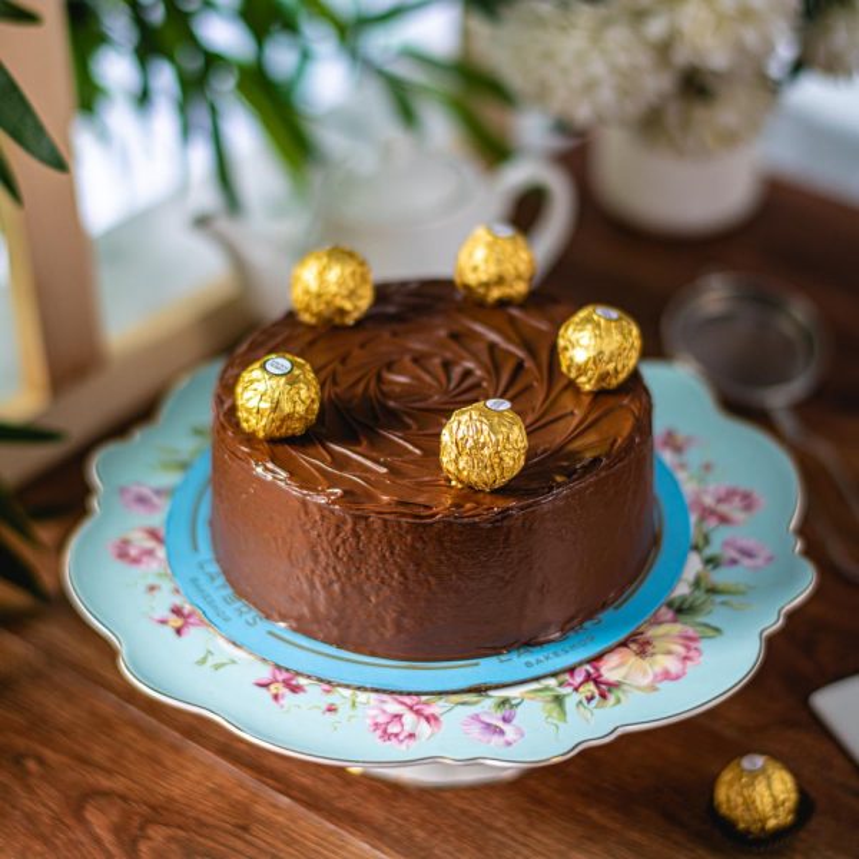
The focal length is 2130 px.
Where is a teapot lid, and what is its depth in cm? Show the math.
Position in the image: (400, 185)
Edge pixels: (328, 195), (474, 175)
Apparent size = √((474 − 328)² + (195 − 175)²) = 147 px
True size ≈ 6.7 cm
Distance from the camera = focal length × true size ÷ apparent size = 2130 × 6.7 ÷ 147 = 97.1 cm
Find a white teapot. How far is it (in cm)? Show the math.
Position in the image: (395, 218)
Edge pixels: (226, 249), (573, 186)
Apparent size = √((573 − 226)² + (249 − 186)²) = 353 px
True size ≈ 16.1 cm
Distance from the camera = focal length × true size ÷ apparent size = 2130 × 16.1 ÷ 353 = 97.1 cm
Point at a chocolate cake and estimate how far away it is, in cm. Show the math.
Position in the image: (397, 506)
Edge pixels: (212, 488), (650, 480)
Apparent size = √((650 − 212)² + (488 − 480)²) = 438 px
True size ≈ 15.9 cm
Distance from the camera = focal length × true size ÷ apparent size = 2130 × 15.9 ÷ 438 = 77.3 cm
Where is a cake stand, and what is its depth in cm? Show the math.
Position in the image: (478, 705)
Edge pixels: (89, 619), (811, 590)
Apparent size = √((811 − 89)² + (619 − 590)²) = 723 px
True size ≈ 26.9 cm
Distance from the camera = focal length × true size ÷ apparent size = 2130 × 26.9 ÷ 723 = 79.2 cm
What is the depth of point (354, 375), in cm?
80.0
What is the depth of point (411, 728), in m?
0.76
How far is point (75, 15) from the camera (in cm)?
95.1
